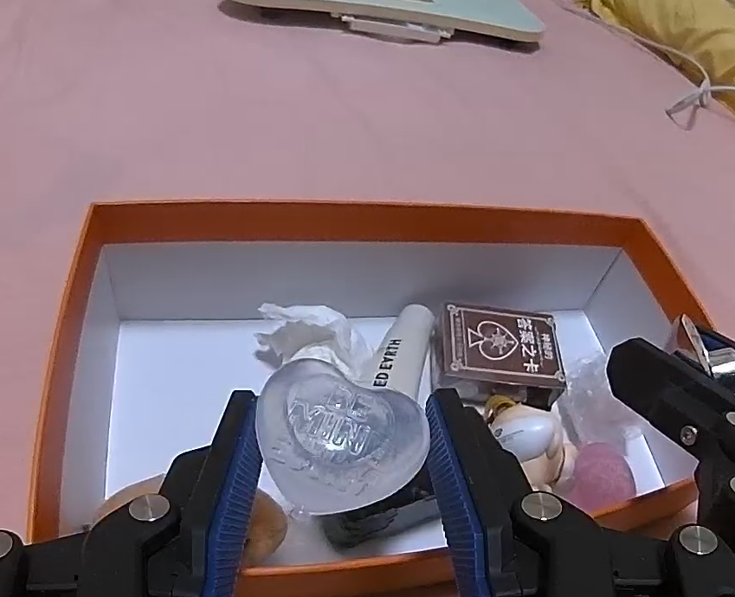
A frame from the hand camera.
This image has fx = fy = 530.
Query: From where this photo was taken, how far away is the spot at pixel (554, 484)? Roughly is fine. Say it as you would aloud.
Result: One hundred eighty-one millimetres.
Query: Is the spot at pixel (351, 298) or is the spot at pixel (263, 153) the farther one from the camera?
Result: The spot at pixel (263, 153).
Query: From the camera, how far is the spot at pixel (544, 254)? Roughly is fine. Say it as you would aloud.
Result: Two hundred thirty-one millimetres.
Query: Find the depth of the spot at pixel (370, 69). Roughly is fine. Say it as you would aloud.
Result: Four hundred thirty-nine millimetres.
